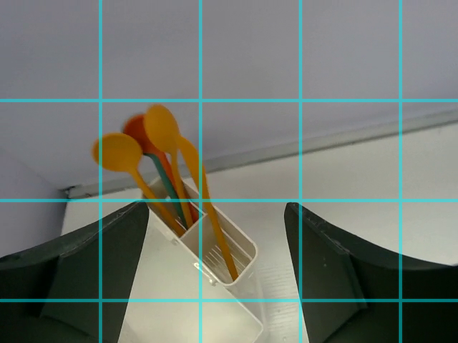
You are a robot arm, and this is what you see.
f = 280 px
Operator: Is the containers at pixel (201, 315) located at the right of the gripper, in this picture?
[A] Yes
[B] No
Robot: [B] No
